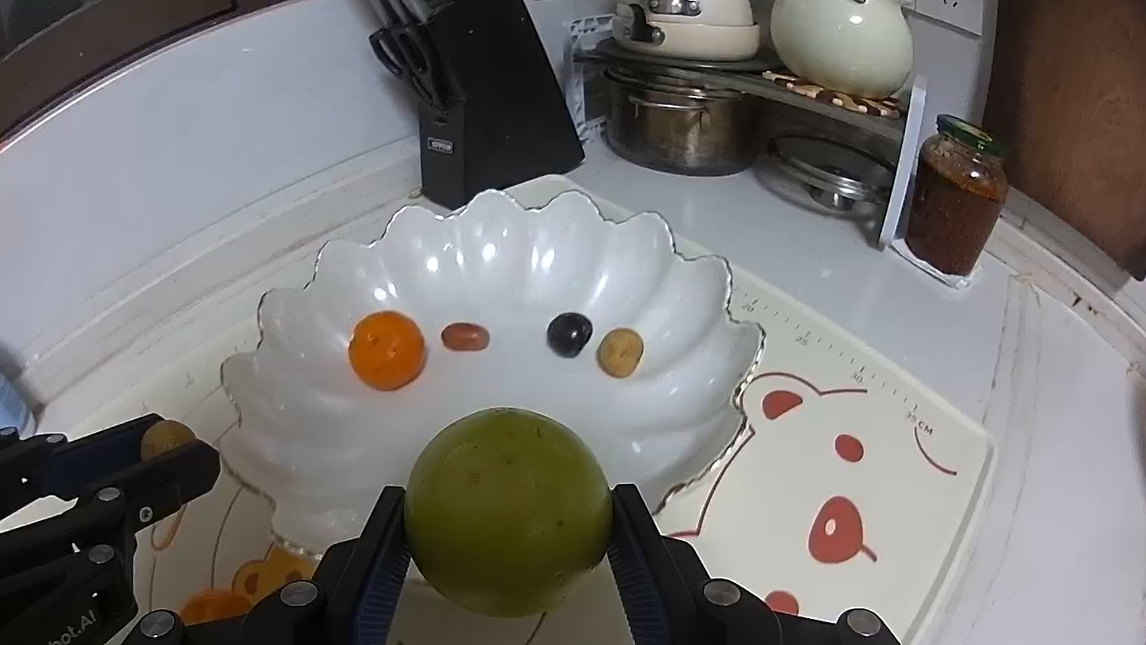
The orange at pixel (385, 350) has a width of 47 mm.
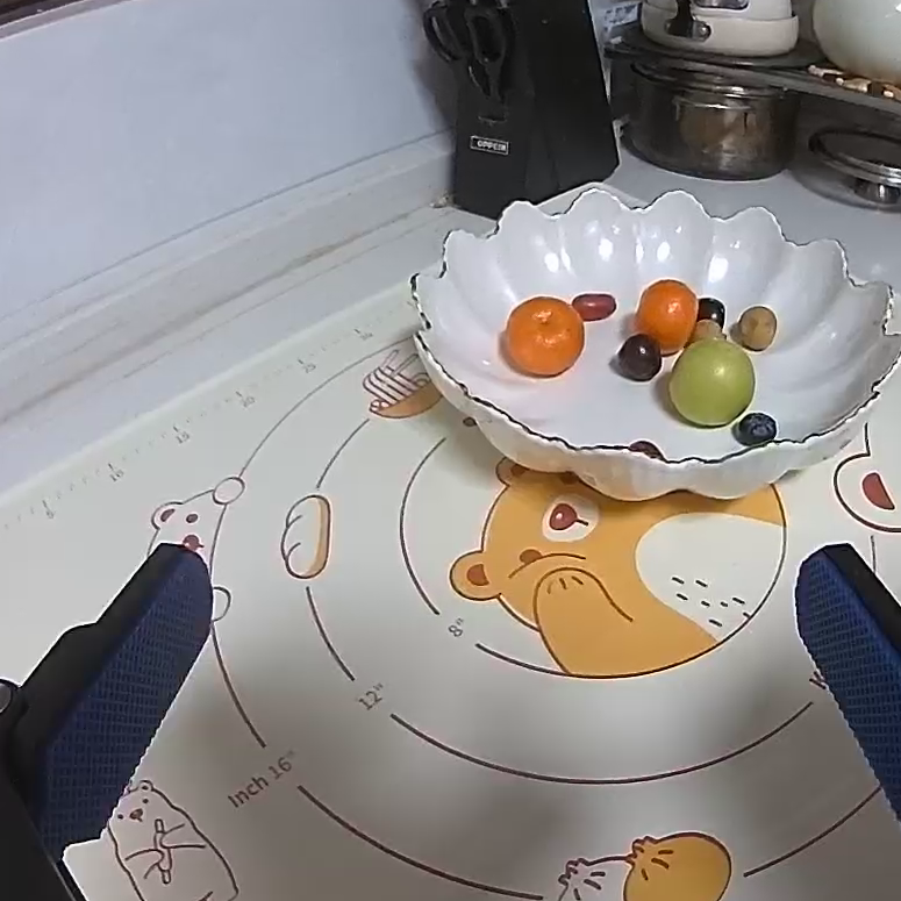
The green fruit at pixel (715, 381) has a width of 47 mm.
